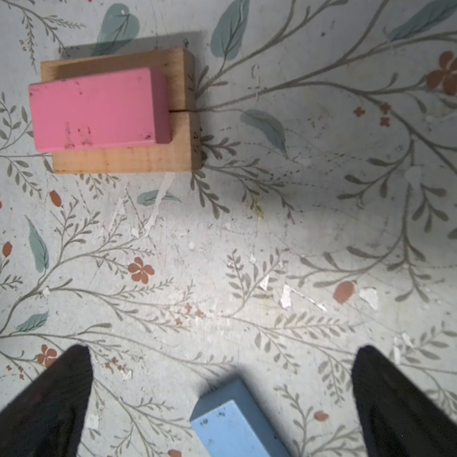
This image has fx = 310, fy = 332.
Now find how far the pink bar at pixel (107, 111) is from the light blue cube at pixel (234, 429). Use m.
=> around 0.148 m
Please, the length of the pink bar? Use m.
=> around 0.062 m
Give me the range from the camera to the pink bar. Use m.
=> around 0.129 m
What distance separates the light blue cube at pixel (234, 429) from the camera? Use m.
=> around 0.147 m
